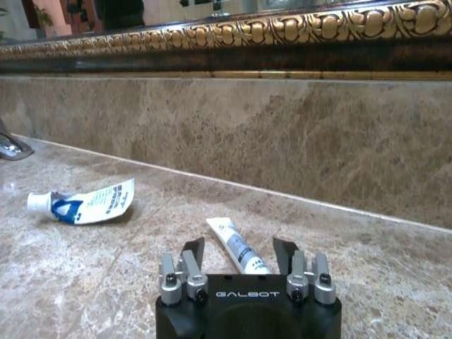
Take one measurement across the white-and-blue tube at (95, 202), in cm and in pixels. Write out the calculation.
Physical size ≈ 14.6 cm
Edges: (32, 212), (133, 197)
Apparent size = √((133 - 32)² + (212 - 197)²) = 102 px
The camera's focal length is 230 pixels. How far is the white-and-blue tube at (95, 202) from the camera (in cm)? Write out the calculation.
Distance = focal length × physical size / apparent size = 230 × 14.6 / 102 = 32.9 cm
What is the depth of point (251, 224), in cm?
29.8
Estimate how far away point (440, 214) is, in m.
0.256
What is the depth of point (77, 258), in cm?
28.0
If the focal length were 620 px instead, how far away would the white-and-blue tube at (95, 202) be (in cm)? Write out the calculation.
Distance = focal length × physical size / apparent size = 620 × 14.6 / 102 = 88.7 cm
